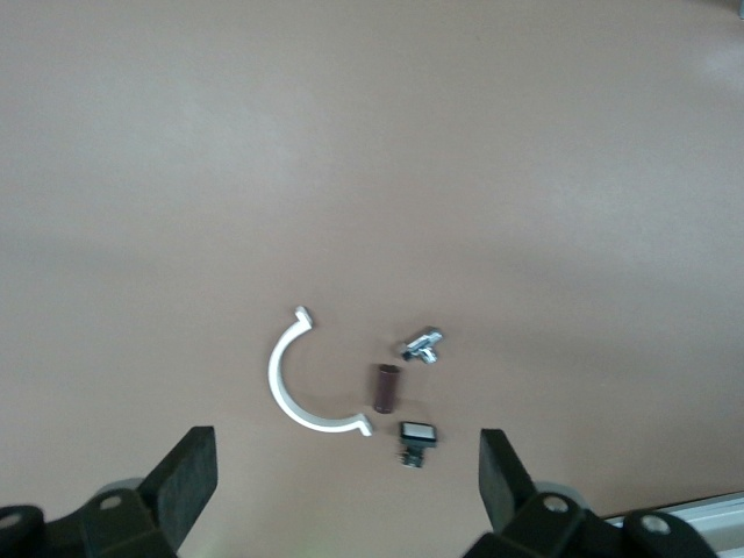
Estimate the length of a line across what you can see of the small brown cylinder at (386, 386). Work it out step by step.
True size ≈ 6.6 cm
Edges: (384, 413), (389, 365)
Size in the image = √((389 - 384)² + (413 - 365)²) = 48 px
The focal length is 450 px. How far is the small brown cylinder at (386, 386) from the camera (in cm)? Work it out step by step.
Distance = focal length × true size / size in the image = 450 × 6.6 / 48 = 61.9 cm
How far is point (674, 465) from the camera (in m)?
0.650
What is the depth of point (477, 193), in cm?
57.7
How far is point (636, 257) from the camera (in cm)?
59.2
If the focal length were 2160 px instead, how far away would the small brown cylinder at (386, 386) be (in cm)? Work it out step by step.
Distance = focal length × true size / size in the image = 2160 × 6.6 / 48 = 297.0 cm
